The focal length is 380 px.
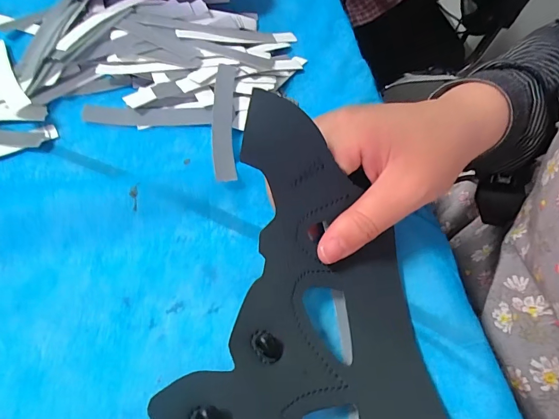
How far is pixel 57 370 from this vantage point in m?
0.182

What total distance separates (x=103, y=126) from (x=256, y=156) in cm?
13.8

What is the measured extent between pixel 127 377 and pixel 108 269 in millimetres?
61

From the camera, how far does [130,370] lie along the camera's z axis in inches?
7.19

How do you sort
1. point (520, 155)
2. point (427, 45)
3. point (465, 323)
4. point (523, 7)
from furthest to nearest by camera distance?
1. point (427, 45)
2. point (523, 7)
3. point (520, 155)
4. point (465, 323)

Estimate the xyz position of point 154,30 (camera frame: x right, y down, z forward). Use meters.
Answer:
(-0.100, -0.142, 0.304)

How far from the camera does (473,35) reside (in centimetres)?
100.6

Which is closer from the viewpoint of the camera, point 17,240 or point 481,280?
point 17,240

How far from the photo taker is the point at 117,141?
0.263 meters

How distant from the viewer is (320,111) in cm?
29.6

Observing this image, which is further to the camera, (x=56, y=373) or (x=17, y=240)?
(x=17, y=240)

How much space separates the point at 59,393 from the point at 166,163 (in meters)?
0.141

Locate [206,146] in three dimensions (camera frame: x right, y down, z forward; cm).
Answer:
(-5.0, -4.3, 26.3)

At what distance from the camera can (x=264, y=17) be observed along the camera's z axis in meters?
0.352

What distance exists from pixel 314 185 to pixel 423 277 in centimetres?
8.3

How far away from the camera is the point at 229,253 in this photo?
0.729 feet

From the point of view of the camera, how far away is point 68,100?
277 mm

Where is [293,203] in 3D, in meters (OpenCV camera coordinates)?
(0.007, -0.003, 0.201)

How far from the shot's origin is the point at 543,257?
0.217 m

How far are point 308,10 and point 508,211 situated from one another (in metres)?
0.254

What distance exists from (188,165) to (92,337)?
11.5 cm

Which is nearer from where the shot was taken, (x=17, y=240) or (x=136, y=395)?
(x=136, y=395)

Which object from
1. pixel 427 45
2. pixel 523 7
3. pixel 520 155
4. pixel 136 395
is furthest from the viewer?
pixel 427 45
